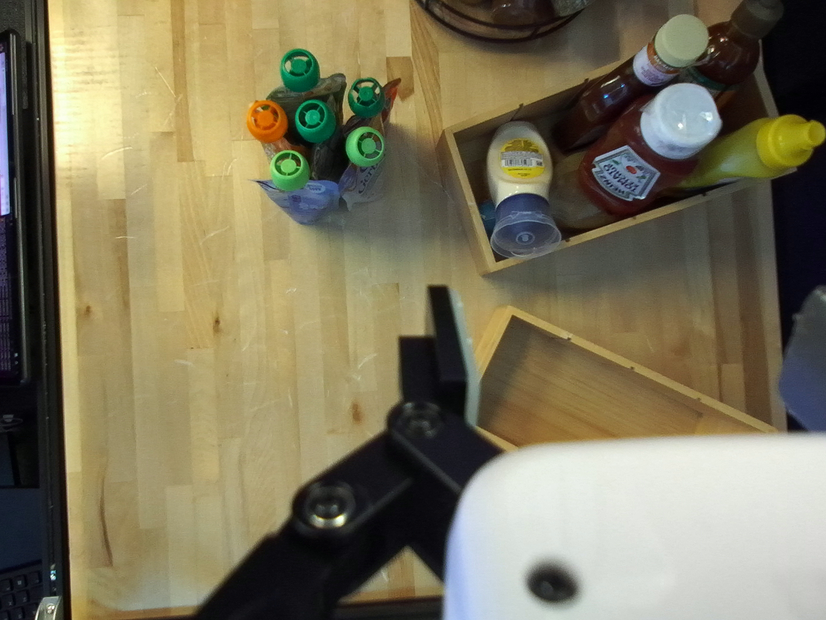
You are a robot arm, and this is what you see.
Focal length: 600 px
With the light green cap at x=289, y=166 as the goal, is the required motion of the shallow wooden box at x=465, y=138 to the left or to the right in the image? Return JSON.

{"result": "left"}

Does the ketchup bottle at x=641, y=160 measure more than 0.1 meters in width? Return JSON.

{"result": false}

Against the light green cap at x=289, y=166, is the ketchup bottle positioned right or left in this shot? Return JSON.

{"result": "right"}

